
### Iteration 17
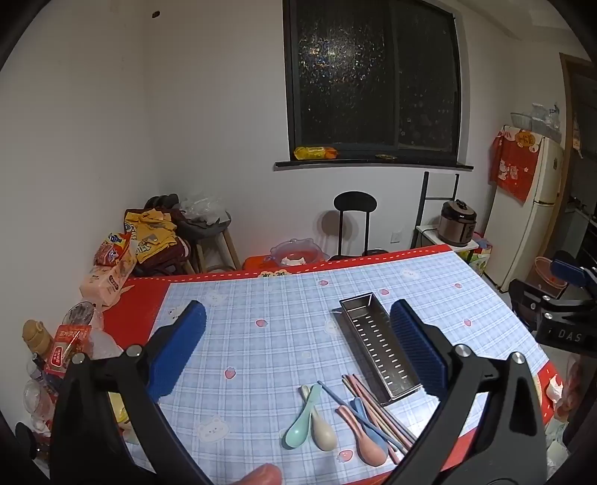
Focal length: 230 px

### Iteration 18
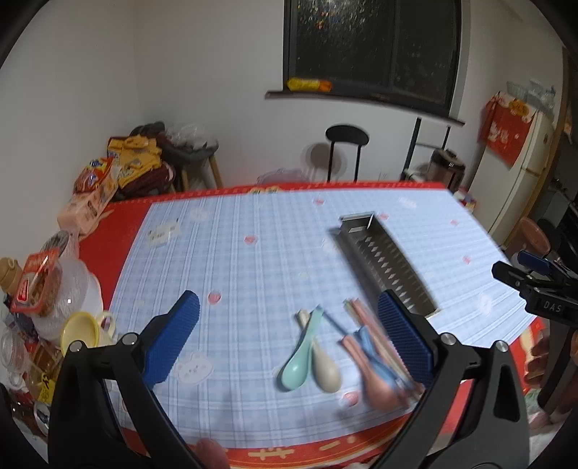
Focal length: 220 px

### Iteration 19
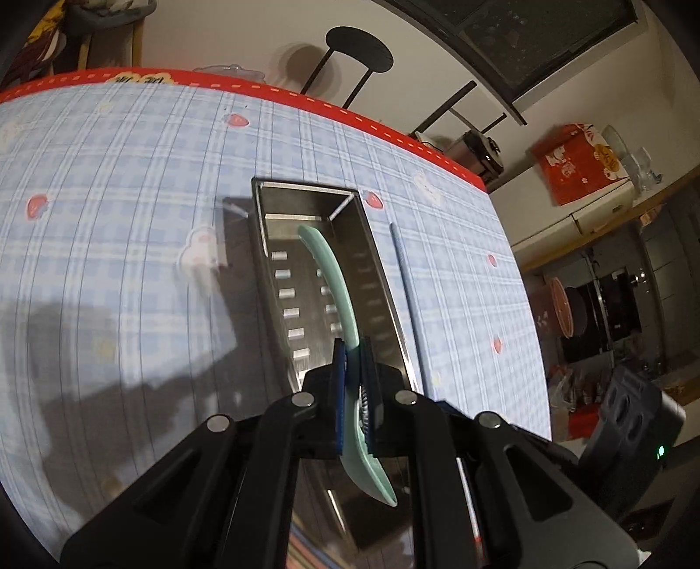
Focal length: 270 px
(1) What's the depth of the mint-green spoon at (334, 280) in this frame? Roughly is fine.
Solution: About 5 inches.
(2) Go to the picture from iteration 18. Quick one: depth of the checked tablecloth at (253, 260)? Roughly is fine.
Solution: About 18 inches.
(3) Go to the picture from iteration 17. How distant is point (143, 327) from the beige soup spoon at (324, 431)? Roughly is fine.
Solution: About 21 inches.
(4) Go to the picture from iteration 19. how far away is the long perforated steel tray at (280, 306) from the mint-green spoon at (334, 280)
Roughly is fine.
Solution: About 2 inches.
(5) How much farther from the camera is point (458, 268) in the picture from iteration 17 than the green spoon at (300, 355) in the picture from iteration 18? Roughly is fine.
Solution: 14 inches.
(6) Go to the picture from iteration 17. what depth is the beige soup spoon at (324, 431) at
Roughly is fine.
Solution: About 12 inches.
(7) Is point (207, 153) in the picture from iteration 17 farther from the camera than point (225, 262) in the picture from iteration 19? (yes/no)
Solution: Yes.
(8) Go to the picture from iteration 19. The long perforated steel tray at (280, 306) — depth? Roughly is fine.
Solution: About 6 inches.
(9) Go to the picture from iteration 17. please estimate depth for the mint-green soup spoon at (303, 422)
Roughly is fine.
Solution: About 13 inches.
